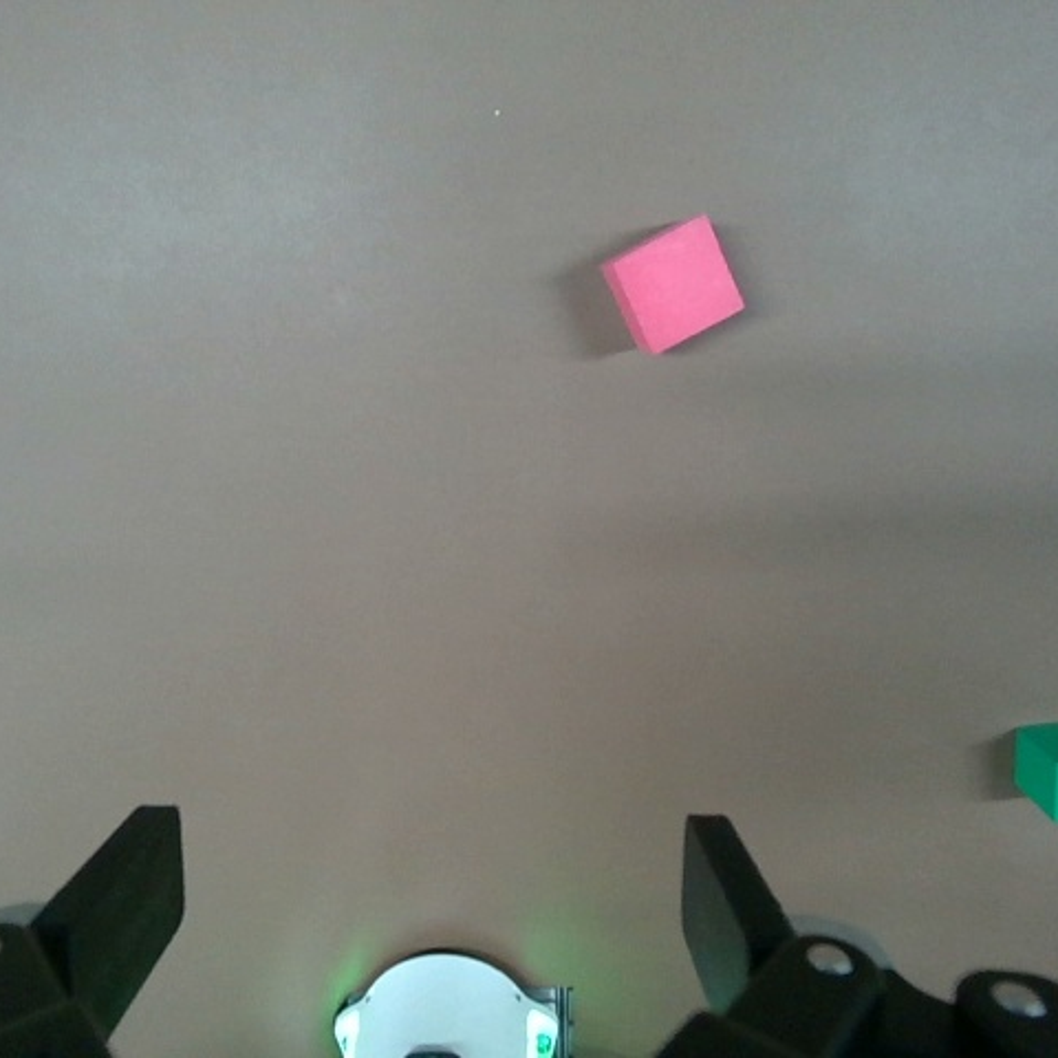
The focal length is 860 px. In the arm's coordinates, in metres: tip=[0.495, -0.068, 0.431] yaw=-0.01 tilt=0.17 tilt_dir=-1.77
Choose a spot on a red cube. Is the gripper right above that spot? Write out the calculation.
Red cube: at (675, 283)
Going straight down, the gripper lands at: (492, 468)
Error right in the picture ≈ 0.110 m
Error up in the picture ≈ 0.118 m
Picture right, in the arm's axes = (cos(yaw), sin(yaw)) = (cos(-0.01), sin(-0.01)) = (1.000, -0.010)
Picture up, in the arm's axes = (-sin(yaw), cos(yaw)) = (0.010, 1.000)
Move = error right · picture right + error up · picture up = 0.110 · (1.000, -0.010) + 0.118 · (0.010, 1.000) = (0.111, 0.117) m
Goal = tip + move = (0.495, -0.068) + (0.111, 0.117) = (0.606, 0.049) m
Distance to move = √(0.111² + 0.117²) = 0.161 m
Lined up (within 0.02 m)? 0.161 ≥ 0.02, so no
